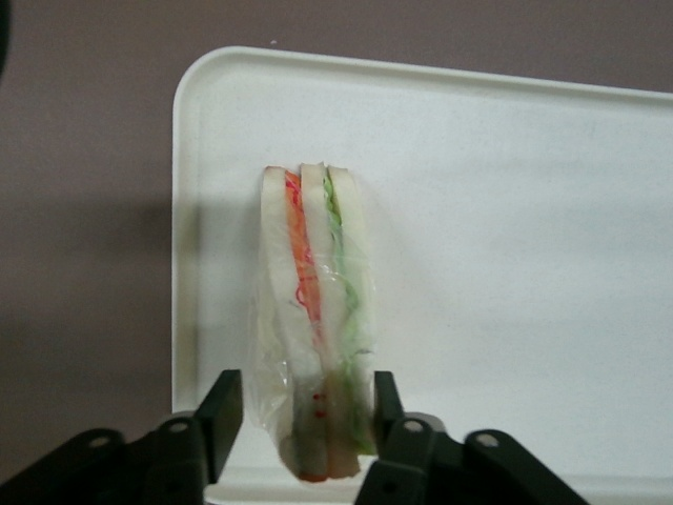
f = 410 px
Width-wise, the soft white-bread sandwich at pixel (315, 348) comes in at 5.0 centimetres.
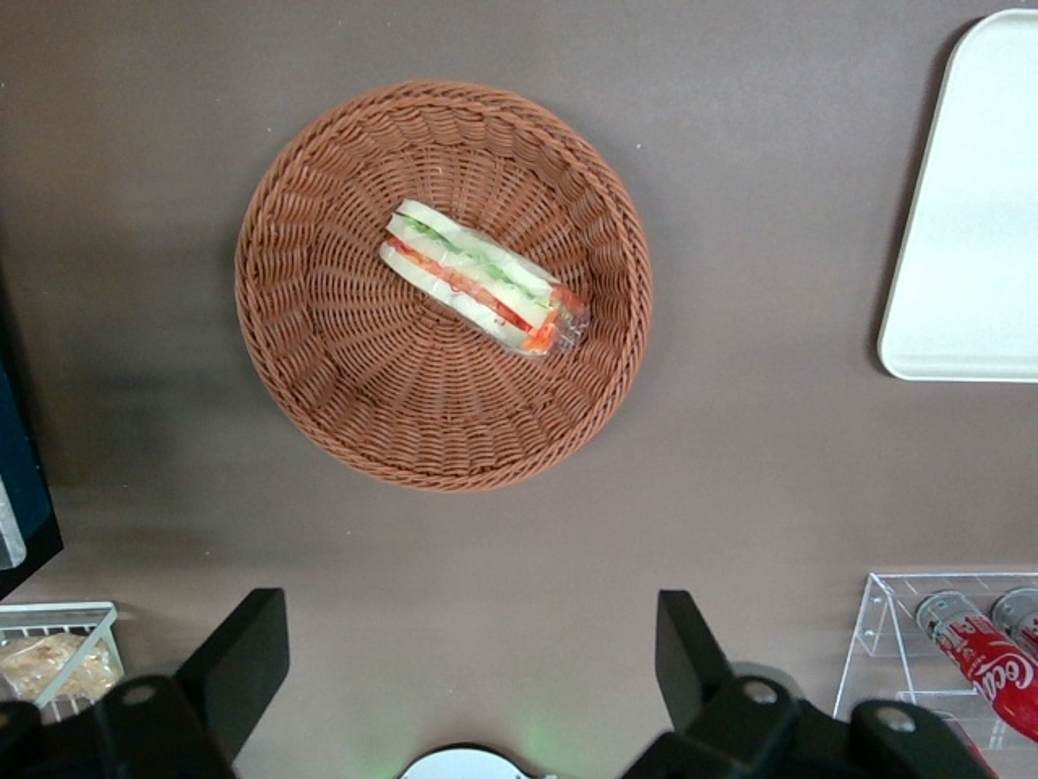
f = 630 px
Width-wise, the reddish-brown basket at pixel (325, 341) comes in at 28.9 centimetres.
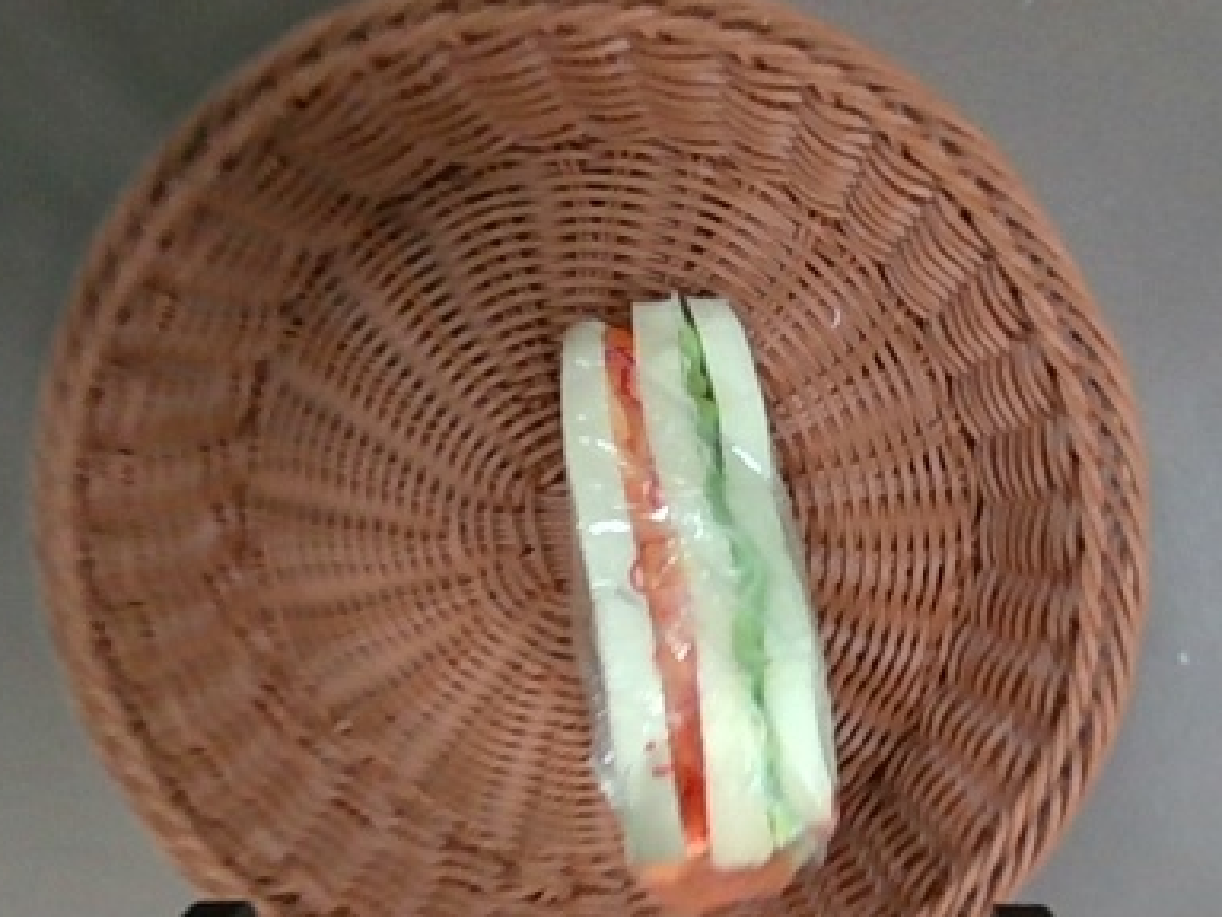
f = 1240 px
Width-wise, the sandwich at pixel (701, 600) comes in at 5.0 centimetres.
